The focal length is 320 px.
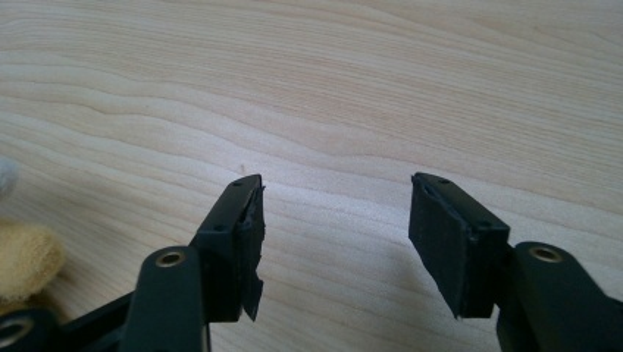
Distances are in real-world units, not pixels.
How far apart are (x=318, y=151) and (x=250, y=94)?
5.5 centimetres

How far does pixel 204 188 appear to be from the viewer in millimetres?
145

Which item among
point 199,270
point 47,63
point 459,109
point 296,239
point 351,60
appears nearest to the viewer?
point 199,270

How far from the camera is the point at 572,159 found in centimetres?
13.3

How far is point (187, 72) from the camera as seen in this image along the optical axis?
0.189m

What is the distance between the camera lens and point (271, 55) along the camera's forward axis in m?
0.189

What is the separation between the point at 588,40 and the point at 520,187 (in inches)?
4.05

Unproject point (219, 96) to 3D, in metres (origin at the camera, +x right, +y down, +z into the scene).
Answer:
(-0.050, -0.045, 0.175)

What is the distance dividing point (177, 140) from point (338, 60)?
0.320 feet

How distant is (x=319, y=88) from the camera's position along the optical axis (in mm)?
170

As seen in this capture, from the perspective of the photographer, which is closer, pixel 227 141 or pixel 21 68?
pixel 227 141

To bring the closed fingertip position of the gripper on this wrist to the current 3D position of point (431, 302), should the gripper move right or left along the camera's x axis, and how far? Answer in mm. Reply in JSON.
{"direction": "right", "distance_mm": 33}

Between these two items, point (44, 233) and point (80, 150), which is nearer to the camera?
point (44, 233)

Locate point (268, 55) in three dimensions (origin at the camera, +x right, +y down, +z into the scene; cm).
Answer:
(-2.5, -7.3, 18.9)

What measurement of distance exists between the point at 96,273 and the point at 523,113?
0.200 meters

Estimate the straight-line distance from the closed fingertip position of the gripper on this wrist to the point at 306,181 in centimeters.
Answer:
3.2

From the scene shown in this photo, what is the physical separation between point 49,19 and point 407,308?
12.33 inches

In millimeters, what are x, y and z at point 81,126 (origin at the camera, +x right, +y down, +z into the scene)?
(-127, -28, 175)

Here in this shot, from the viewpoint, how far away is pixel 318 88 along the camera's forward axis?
0.557 feet

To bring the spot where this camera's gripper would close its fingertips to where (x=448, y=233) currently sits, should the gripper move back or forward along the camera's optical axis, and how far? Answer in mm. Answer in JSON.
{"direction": "back", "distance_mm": 36}

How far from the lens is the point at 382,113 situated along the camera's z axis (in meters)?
0.156

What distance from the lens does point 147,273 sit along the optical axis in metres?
0.061

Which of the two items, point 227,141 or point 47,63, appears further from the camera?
point 47,63

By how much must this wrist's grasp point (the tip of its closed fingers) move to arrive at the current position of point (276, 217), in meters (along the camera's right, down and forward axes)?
(-0.023, 0.009, 0.021)

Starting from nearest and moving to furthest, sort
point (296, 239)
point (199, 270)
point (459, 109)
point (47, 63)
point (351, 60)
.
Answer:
point (199, 270) < point (296, 239) < point (459, 109) < point (351, 60) < point (47, 63)

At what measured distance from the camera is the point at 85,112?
0.181m

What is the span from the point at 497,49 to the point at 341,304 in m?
0.155
